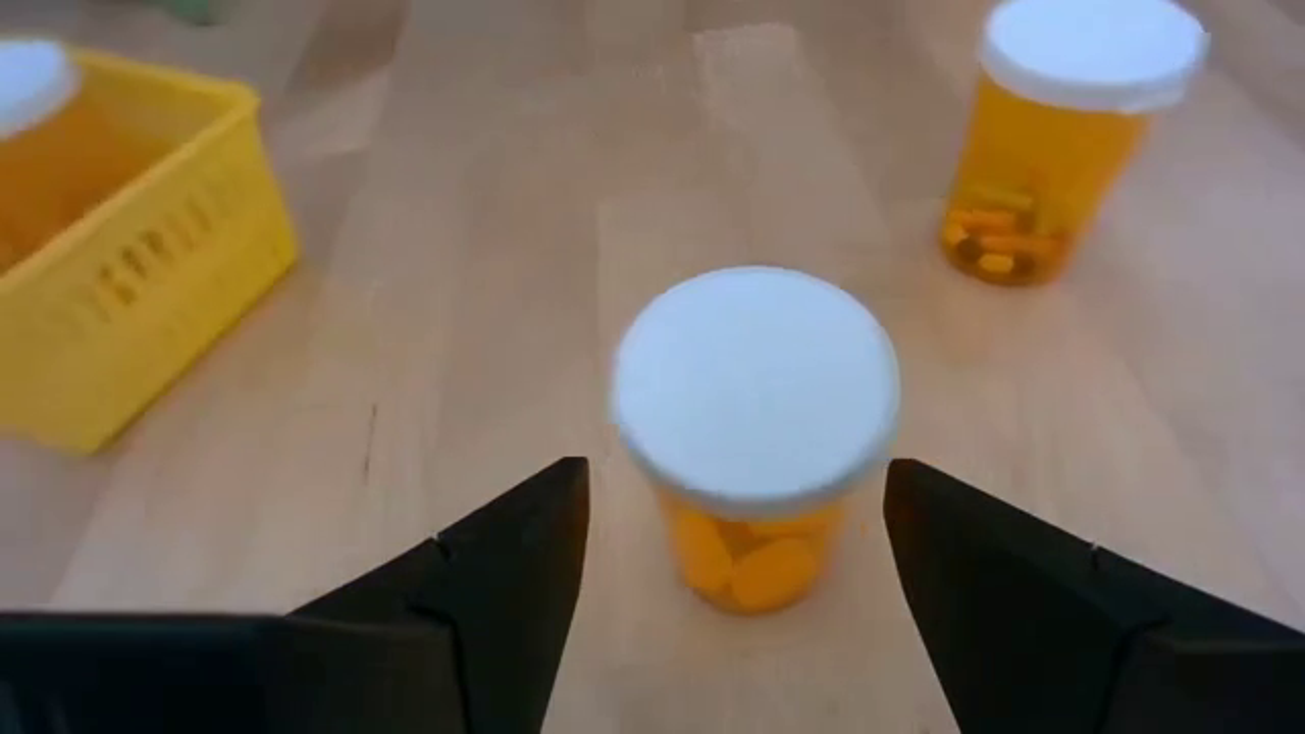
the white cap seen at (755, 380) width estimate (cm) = 4
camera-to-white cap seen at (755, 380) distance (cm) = 10
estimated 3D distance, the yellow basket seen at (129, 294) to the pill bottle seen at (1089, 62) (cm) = 24
